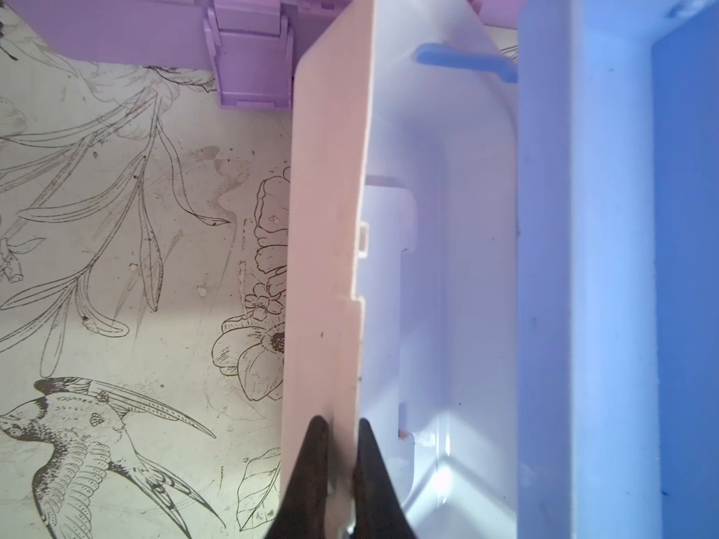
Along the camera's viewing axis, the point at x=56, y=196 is 17.7 centimeters out.
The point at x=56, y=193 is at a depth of 17.7 centimeters.
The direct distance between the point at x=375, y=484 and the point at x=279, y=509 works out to 2.1 centimeters.
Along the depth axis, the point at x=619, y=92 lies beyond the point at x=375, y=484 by 2.3 centimeters.
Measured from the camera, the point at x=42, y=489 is 17.0 centimeters away.
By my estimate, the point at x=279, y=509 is 6.2 centimeters from the camera.
